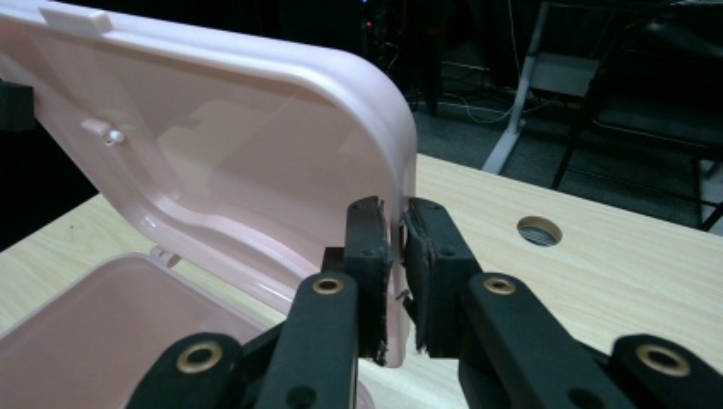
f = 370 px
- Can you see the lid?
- yes
